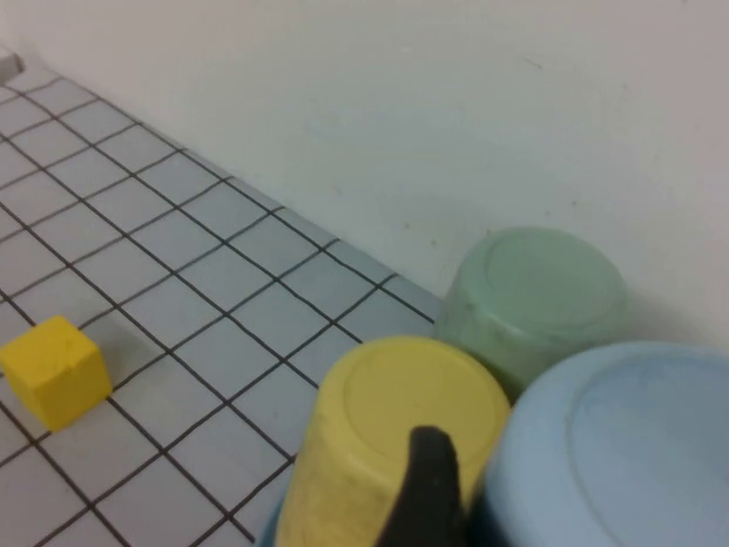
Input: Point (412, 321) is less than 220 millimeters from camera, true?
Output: no
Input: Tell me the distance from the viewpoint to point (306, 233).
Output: 421 millimeters
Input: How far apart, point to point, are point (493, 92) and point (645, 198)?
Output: 74 millimeters
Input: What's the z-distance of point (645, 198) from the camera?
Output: 280 millimeters
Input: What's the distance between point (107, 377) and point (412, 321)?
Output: 156 millimeters
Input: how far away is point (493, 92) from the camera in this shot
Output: 297 millimeters
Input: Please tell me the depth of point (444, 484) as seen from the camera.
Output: 98 millimeters
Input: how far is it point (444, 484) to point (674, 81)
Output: 202 millimeters
